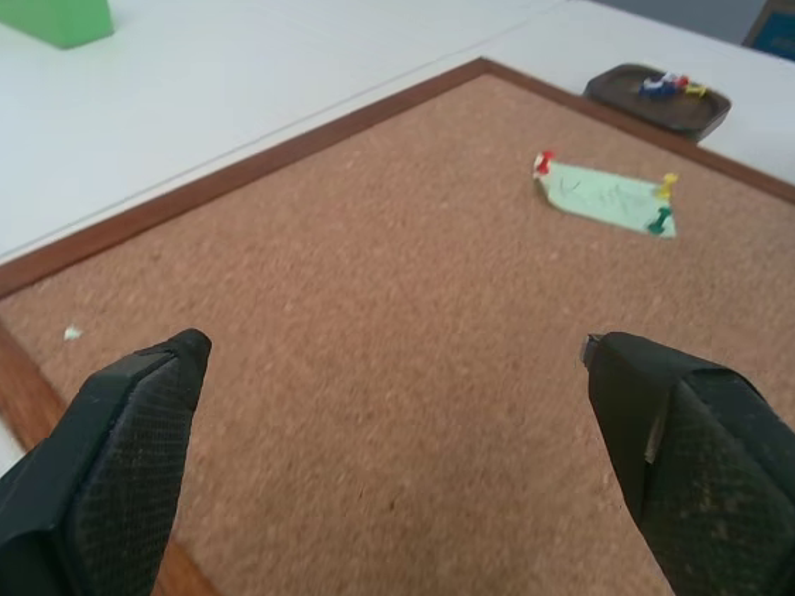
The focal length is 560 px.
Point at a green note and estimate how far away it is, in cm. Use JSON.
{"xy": [606, 197], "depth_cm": 30.4}
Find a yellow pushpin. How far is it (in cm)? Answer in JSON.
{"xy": [665, 189], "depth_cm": 30.7}
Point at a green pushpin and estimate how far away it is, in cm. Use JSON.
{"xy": [655, 228], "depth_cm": 28.2}
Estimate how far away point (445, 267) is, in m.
0.25
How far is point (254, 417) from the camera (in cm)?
19.3
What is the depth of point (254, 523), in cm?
16.7
